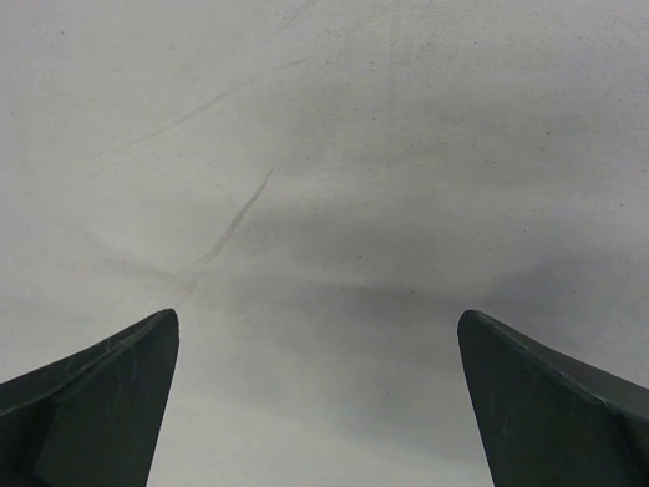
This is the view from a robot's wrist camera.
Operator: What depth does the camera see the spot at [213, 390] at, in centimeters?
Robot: 21.6 cm
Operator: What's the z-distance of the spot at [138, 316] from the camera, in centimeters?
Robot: 21.8 cm
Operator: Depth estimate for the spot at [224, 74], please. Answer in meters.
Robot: 0.169 m
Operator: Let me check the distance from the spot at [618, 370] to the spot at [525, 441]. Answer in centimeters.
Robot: 7.1 cm
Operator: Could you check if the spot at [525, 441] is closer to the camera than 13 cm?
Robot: yes
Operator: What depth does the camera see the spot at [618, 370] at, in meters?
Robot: 0.151 m
